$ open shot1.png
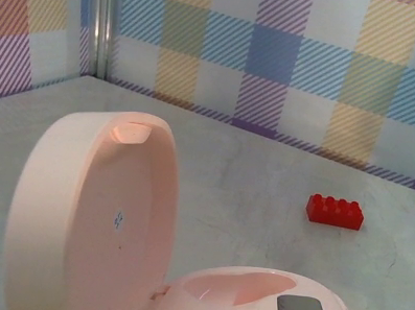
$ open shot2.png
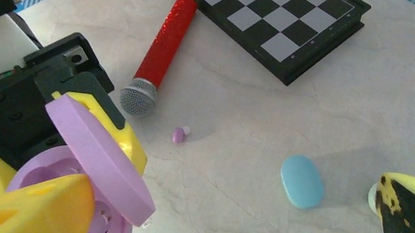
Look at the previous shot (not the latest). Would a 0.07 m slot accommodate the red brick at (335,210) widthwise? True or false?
True.
